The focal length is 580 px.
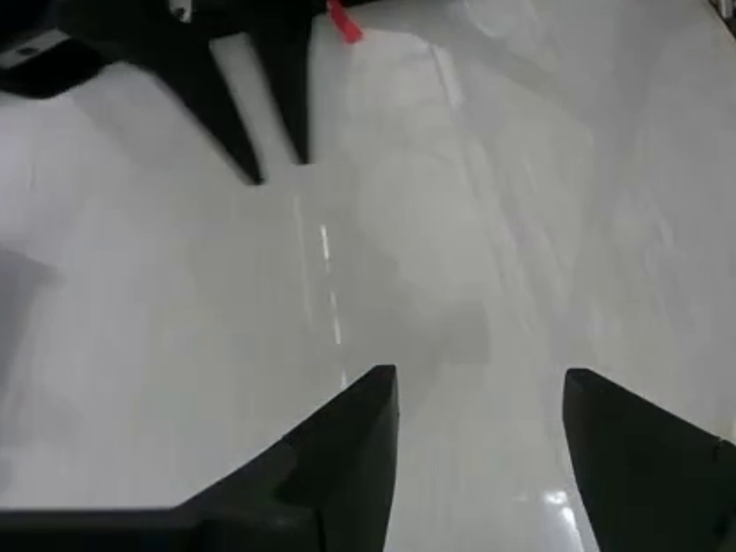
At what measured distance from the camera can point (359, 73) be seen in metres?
0.438

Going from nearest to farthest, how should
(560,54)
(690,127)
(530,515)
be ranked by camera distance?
(530,515), (690,127), (560,54)

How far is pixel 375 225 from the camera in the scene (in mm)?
370

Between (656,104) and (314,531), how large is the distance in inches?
15.66

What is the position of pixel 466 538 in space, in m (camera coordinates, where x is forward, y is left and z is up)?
(0.270, -0.047, -0.126)

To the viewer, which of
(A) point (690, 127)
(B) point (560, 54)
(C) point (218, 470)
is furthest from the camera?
(B) point (560, 54)

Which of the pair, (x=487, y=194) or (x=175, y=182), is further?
(x=175, y=182)

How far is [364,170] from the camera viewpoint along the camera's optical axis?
0.394 m

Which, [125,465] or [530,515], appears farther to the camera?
[125,465]

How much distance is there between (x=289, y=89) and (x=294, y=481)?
0.163 meters

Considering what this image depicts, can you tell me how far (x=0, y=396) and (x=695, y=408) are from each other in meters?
0.395

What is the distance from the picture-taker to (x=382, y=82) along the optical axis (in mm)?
429

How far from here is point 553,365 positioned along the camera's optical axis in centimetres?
30.1

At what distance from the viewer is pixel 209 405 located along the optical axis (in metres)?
0.334

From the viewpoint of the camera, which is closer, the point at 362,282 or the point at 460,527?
the point at 460,527

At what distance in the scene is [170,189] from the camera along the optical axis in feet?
1.378

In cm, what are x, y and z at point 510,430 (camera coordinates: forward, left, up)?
(29.0, -7.4, -8.0)

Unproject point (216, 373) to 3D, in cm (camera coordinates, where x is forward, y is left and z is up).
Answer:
(34.3, 8.6, -5.6)

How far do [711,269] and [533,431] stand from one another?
139 millimetres

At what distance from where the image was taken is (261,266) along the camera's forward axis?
1.223 ft

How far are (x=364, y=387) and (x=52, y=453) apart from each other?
312 mm

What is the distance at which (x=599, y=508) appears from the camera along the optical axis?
8.5 cm

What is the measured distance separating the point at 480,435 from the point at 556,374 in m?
0.052
